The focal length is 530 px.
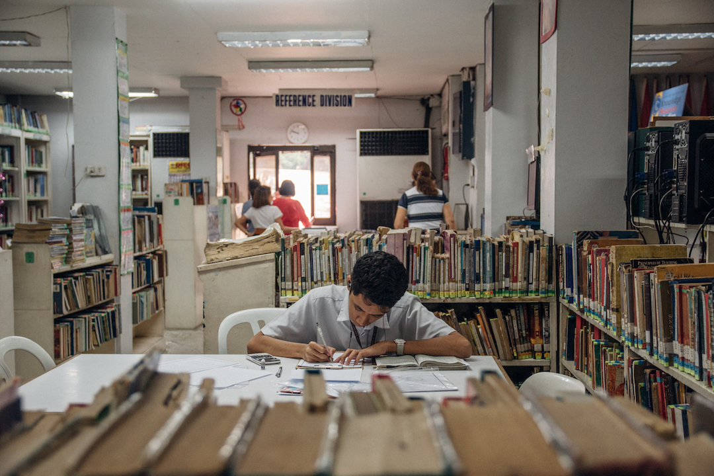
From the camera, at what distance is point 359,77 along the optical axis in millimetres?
8086

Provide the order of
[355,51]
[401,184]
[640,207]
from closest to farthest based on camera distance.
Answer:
1. [640,207]
2. [355,51]
3. [401,184]

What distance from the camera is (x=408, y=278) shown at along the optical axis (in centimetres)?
350

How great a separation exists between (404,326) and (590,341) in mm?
1199

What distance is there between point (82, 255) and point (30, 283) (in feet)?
1.52

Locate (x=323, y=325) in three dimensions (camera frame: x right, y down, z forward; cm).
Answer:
(-16, 42, 254)

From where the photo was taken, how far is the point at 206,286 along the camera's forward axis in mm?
3758

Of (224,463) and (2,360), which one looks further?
(2,360)

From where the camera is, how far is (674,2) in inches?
194

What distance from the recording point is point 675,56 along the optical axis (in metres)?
6.63

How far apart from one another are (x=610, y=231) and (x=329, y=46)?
425 cm

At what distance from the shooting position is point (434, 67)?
7512 mm

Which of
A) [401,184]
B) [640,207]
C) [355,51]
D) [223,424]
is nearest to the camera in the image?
[223,424]

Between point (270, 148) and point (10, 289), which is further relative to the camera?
point (270, 148)

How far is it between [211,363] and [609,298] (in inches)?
76.0

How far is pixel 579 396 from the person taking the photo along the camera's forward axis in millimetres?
902

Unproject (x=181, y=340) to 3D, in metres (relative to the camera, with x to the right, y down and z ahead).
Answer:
(-1.95, 1.14, 5.88)

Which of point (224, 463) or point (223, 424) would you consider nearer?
point (224, 463)

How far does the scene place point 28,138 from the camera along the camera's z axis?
7.46m

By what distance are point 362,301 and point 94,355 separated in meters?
1.27

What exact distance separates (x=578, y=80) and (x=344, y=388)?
8.29ft

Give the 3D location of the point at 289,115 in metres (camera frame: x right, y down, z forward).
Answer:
(-1.27, -2.30, 9.95)

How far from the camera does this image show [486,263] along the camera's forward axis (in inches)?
135
